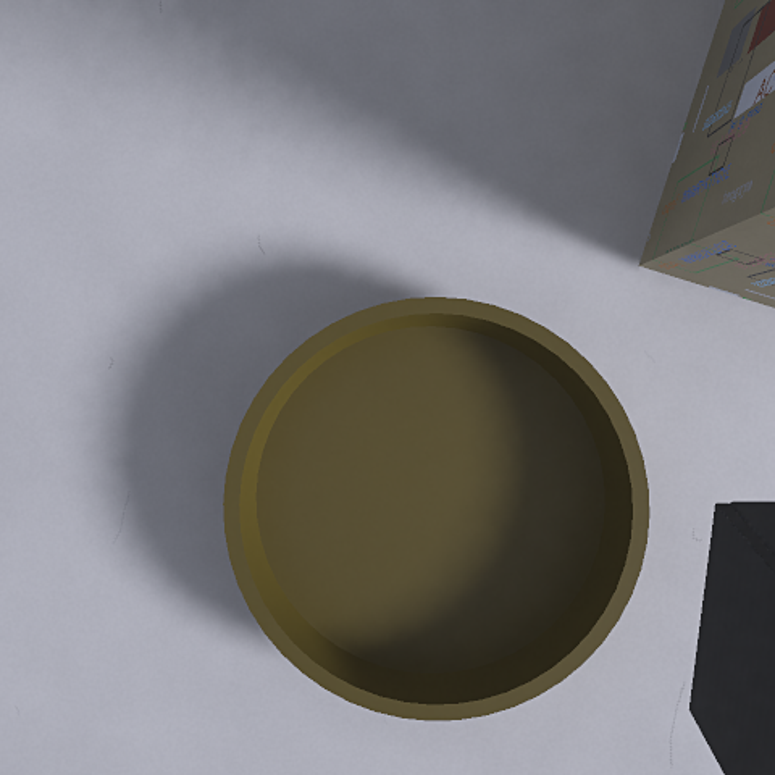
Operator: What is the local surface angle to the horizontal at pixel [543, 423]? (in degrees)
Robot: ~0°.
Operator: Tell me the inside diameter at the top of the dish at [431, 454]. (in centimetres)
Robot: ~7 centimeters.
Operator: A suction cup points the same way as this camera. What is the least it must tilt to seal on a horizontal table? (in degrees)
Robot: ~1°.
